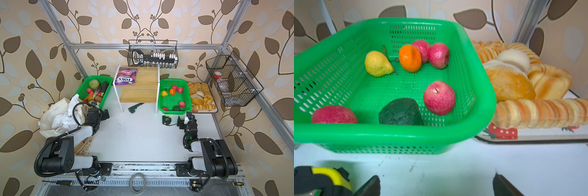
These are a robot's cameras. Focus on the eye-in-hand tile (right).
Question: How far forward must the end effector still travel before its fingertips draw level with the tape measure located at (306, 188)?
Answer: 0.9 inches

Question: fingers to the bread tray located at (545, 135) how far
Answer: 8.6 inches

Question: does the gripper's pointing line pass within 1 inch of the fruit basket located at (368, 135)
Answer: No

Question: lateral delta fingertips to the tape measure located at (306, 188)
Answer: 5.2 inches left

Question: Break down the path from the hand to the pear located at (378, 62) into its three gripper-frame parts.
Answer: 5.2 inches left, then 1.9 inches up, then 9.7 inches forward

